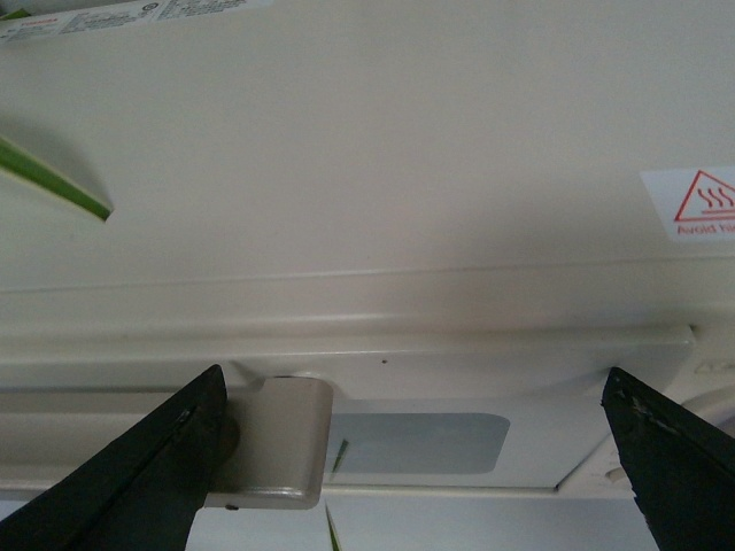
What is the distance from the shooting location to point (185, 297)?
0.106 metres

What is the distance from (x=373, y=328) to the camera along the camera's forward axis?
0.099 metres

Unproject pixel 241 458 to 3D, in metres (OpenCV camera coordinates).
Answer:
(-0.027, 0.038, 0.098)

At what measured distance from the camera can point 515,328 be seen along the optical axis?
95mm

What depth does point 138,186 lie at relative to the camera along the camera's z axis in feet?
0.422

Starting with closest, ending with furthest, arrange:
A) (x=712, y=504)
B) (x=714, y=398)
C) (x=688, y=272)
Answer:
(x=712, y=504) → (x=688, y=272) → (x=714, y=398)

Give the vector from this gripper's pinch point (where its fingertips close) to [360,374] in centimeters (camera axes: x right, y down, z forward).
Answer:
(-1.0, -0.1, 0.7)

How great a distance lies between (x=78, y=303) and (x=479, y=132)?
0.110 meters

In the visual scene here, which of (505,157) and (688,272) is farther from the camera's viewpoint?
(505,157)

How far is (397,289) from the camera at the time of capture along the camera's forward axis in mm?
100

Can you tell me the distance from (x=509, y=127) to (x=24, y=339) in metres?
0.133

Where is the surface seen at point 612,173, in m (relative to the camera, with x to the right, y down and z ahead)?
(0.059, -0.026, 0.109)

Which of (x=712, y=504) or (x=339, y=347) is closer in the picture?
(x=712, y=504)

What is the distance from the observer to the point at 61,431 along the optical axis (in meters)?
0.107

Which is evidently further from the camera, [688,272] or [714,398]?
[714,398]

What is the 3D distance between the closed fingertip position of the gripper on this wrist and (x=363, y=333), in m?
0.014

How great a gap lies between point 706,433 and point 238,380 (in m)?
0.095

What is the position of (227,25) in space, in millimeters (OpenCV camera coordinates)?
(-57, -105, 185)

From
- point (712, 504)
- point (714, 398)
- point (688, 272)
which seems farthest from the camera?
point (714, 398)

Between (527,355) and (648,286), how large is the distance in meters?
0.028

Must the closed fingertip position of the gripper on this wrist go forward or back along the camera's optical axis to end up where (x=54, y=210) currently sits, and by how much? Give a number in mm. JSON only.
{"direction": "forward", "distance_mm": 27}

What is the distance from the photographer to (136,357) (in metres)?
0.104

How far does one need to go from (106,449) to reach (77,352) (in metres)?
0.042

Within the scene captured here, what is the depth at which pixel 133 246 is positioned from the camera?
116 mm

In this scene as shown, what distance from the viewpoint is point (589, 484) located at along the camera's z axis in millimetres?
195

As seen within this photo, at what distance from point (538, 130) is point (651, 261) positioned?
0.047 m

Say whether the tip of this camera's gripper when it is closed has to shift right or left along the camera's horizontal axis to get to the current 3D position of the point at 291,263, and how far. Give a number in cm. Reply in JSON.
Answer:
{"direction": "left", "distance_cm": 2.6}
